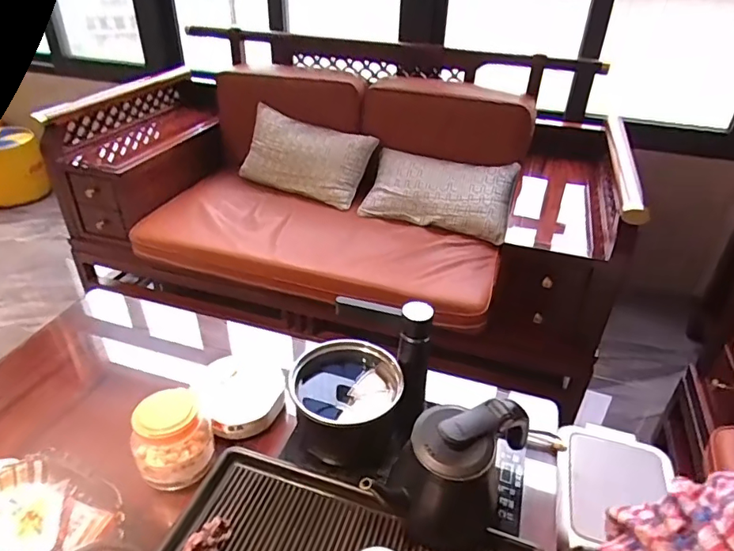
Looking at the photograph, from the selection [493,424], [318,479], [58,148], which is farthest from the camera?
[58,148]

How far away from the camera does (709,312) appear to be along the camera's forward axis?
1.69 metres

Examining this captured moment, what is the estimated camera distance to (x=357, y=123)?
1.82 meters

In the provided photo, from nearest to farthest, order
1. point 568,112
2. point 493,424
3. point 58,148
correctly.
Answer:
point 493,424 < point 58,148 < point 568,112

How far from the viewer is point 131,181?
1.56 metres

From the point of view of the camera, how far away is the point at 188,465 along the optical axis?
755 mm

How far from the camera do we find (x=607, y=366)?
1612 millimetres

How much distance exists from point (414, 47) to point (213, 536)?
150.5 cm

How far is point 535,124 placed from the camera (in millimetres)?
1688

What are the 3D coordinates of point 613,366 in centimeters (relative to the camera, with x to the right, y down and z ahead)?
(78.3, 29.0, 161.3)

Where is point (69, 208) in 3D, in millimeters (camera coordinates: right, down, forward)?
(-931, -210, 1591)

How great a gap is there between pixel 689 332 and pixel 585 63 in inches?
38.33

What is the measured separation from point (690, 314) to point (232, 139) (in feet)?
5.60

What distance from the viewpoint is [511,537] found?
691 mm

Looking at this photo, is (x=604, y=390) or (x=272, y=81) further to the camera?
(x=272, y=81)

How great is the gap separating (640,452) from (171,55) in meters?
2.15

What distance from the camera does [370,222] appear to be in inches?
63.67

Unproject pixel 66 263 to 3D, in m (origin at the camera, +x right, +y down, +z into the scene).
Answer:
(-1.275, -0.052, 2.150)

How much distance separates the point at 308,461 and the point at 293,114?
1.35 meters

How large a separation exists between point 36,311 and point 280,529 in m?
1.63

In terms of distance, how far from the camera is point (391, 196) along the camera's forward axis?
5.270 ft

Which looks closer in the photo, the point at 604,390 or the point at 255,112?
the point at 604,390

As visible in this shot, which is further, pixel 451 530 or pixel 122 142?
pixel 122 142
